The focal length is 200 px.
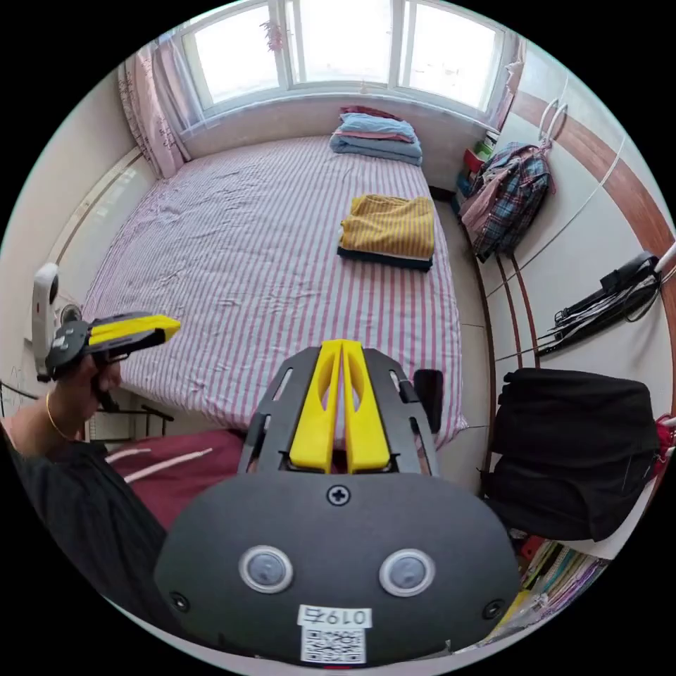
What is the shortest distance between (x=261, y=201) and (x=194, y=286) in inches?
21.84

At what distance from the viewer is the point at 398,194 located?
80.5cm

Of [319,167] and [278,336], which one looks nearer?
[278,336]

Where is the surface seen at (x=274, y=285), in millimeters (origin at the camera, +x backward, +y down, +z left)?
(-681, -209, 235)

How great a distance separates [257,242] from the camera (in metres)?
0.743

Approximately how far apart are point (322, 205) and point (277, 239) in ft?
0.921

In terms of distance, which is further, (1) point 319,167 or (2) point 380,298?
(1) point 319,167

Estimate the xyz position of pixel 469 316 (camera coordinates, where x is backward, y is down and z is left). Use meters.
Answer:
(-1.266, -0.193, -0.952)

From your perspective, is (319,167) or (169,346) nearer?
(169,346)

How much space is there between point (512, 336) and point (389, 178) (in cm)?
117.3

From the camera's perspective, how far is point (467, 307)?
50.58 inches

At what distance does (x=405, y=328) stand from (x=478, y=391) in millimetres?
962

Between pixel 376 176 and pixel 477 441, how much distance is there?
174.4 cm

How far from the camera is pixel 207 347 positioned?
618 millimetres

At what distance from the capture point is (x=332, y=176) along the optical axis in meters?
0.868

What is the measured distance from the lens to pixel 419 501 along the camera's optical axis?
4.2cm

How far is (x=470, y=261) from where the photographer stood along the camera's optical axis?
1390 millimetres

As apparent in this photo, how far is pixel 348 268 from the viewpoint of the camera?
27.32 inches

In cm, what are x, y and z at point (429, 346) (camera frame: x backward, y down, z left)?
(-58.9, 1.2, -28.3)

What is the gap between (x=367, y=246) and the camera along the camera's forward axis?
0.620 meters

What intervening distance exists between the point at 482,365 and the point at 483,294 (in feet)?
1.806
